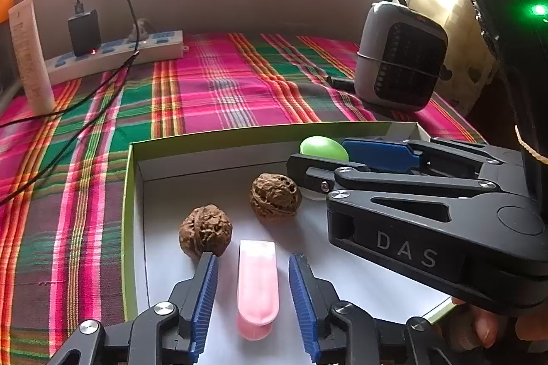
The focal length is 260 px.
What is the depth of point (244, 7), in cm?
41.4
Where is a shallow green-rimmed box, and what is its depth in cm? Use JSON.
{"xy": [166, 164], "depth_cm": 16.1}
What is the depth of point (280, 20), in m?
0.453
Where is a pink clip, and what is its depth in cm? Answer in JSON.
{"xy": [258, 302], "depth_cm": 10.0}
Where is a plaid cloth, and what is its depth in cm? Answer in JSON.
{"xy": [55, 278], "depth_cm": 11.6}
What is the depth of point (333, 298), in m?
0.082
